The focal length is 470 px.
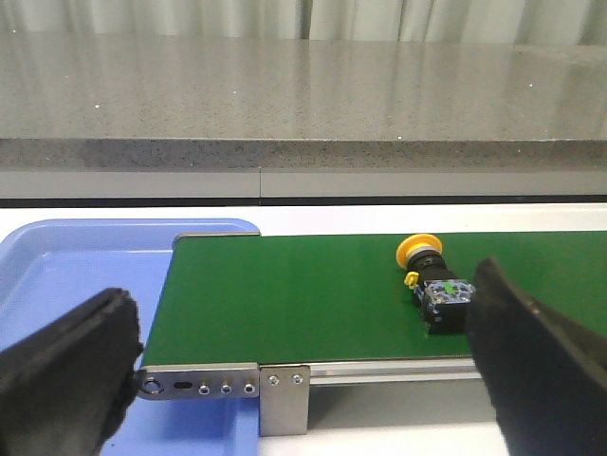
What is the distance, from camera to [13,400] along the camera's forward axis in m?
0.07

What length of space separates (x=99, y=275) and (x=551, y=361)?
0.47m

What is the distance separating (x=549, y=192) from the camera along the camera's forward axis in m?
0.64

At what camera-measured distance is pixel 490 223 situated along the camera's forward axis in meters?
0.60

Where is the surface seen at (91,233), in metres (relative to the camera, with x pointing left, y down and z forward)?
(0.226, 0.026, 0.500)

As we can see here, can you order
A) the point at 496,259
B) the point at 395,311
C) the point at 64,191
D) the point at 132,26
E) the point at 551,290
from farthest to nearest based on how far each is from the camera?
the point at 132,26 → the point at 64,191 → the point at 496,259 → the point at 551,290 → the point at 395,311

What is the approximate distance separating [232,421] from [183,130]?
360mm

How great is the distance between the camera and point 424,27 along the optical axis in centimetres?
113.2

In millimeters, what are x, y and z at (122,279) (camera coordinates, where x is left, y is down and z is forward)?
(181, 71, 470)

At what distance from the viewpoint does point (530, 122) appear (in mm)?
655

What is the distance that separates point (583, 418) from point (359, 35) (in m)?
1.14

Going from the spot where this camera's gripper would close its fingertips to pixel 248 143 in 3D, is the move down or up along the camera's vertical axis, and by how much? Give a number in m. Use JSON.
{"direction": "up", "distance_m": 0.112}

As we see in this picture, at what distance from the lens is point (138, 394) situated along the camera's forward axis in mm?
303

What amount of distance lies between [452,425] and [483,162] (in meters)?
0.35

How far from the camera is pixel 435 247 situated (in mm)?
390

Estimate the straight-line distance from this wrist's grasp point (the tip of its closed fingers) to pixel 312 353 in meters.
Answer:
0.21

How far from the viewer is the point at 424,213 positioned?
0.62 meters

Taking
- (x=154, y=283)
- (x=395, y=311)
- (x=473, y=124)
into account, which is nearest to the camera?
(x=395, y=311)

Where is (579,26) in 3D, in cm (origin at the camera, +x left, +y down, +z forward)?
(-69.2, -45.8, 118.3)

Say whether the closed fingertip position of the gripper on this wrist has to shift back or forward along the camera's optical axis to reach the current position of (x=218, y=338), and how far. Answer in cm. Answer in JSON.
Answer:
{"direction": "forward", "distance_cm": 20.5}

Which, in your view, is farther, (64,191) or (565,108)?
(565,108)

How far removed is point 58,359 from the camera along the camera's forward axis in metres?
0.08

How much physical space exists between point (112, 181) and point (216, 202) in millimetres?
128

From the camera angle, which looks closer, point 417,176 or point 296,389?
point 296,389

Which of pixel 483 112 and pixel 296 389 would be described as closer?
pixel 296 389

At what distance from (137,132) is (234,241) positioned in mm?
229

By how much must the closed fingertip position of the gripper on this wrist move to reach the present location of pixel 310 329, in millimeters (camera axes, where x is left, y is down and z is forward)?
(-5, 52, 215)
